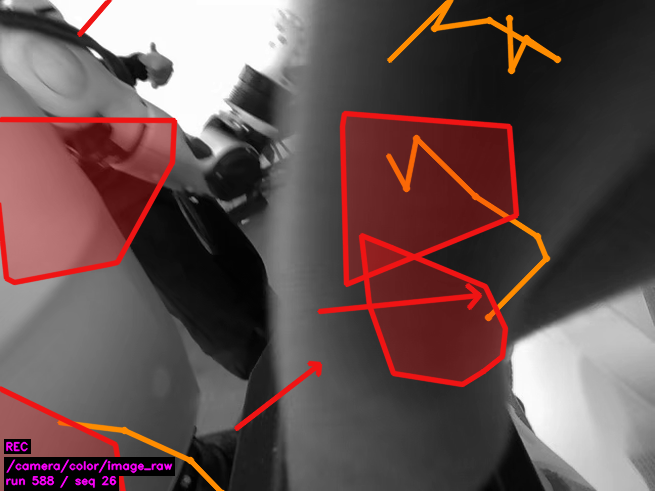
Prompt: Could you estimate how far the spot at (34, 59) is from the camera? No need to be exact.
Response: 0.23 meters or so.

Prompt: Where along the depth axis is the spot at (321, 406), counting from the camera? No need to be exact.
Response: Roughly 0.05 meters from the viewpoint.

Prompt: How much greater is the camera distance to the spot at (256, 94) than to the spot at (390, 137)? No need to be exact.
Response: Roughly 0.32 meters.

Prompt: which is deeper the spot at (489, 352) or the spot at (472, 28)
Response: I think the spot at (489, 352).

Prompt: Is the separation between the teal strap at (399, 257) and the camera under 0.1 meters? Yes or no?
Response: yes

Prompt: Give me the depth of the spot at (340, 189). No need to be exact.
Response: That's 0.04 meters.

